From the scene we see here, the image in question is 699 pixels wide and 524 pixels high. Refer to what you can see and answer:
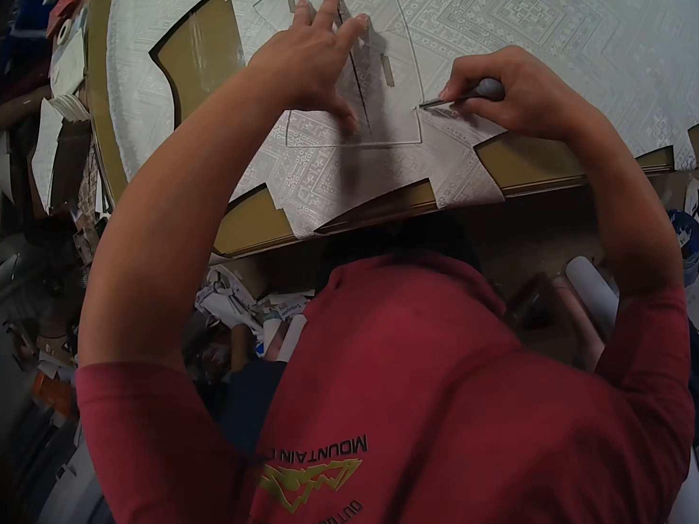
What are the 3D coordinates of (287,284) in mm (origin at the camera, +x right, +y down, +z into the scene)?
(-354, 130, 1646)

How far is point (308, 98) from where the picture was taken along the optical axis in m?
0.236

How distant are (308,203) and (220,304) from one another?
60.35 inches

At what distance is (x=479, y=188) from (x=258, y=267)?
4.857ft

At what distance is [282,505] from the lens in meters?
0.129

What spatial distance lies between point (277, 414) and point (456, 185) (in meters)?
0.301

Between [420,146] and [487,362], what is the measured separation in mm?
241

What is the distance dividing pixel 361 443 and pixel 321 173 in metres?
0.297

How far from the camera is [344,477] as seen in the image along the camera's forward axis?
14.1 cm

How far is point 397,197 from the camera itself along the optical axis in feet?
1.142

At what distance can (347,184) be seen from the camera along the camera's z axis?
350 millimetres

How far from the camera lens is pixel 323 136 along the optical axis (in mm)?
328

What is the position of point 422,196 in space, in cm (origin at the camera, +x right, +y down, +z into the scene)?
(8.7, -7.9, 33.8)

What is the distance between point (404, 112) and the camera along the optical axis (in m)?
0.296

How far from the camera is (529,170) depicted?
0.298m

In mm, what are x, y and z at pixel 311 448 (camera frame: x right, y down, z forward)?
(-28, 125, 167)

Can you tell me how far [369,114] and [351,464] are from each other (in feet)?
1.090

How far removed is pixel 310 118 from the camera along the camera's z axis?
0.322 metres
